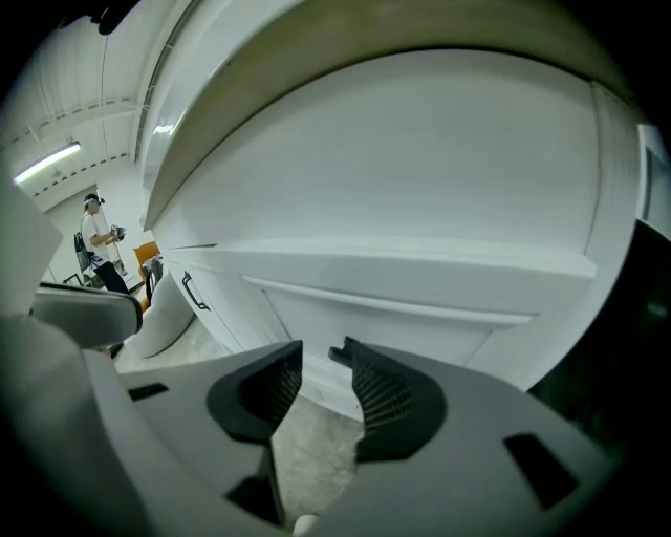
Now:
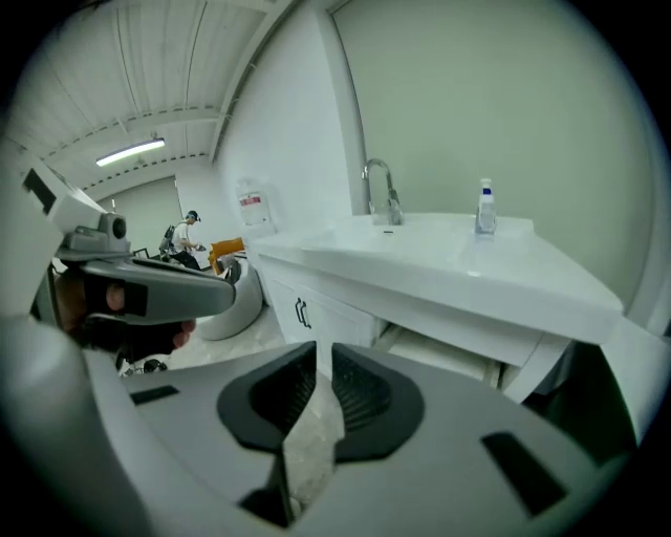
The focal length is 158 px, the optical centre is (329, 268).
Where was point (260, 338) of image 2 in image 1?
[195, 343]
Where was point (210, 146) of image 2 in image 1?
[130, 144]
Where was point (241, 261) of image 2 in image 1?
[164, 262]
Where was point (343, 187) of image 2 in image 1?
hidden
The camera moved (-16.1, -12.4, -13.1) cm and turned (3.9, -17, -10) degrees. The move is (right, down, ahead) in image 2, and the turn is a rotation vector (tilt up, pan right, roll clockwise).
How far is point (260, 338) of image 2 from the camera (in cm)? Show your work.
Same point in image 1: (195, 343)
Lens distortion: too large to triangulate
Estimated depth ≈ 119.9 cm
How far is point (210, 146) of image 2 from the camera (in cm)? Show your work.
Same point in image 1: (130, 144)
Lens distortion: too large to triangulate
Estimated depth ≈ 237.4 cm
